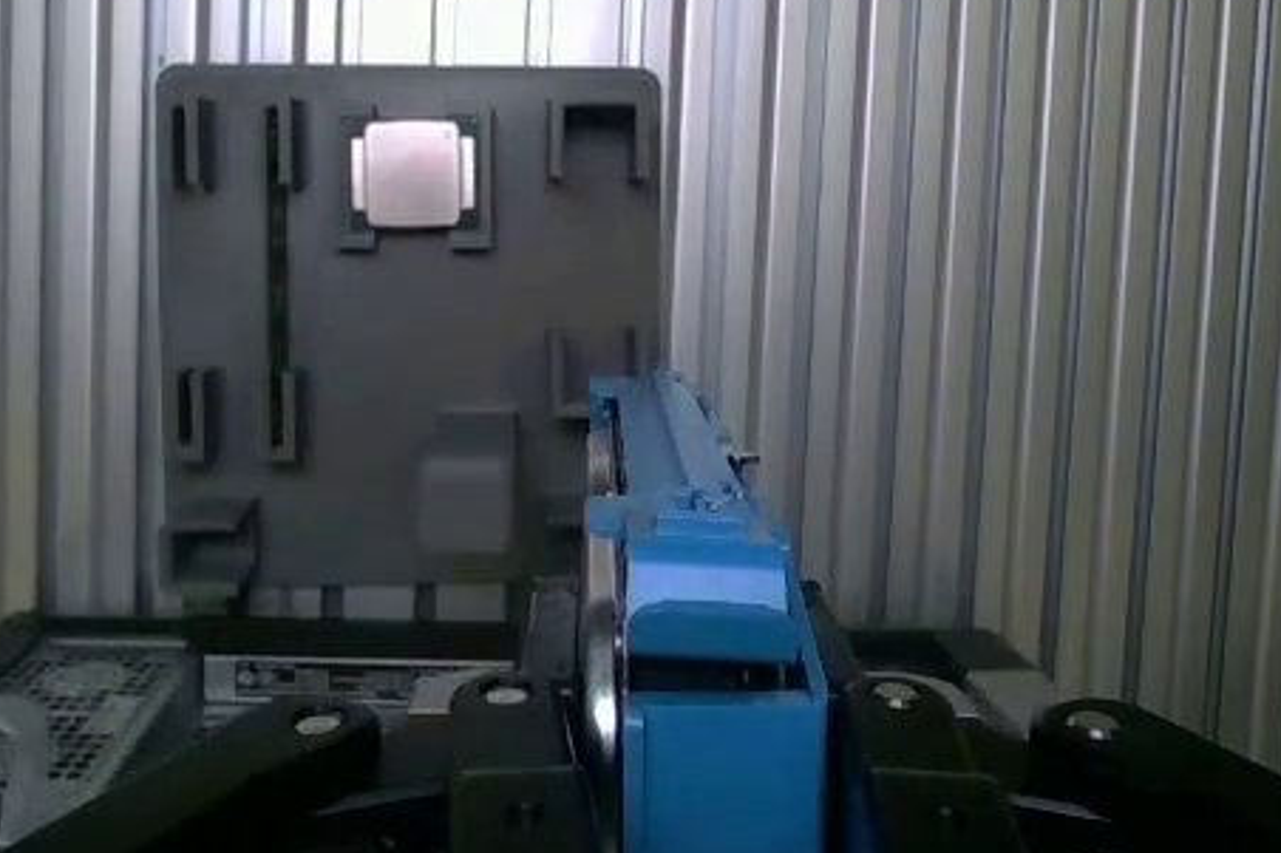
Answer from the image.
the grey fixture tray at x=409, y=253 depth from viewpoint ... 45.9 cm
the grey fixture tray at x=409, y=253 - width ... 20.4 cm
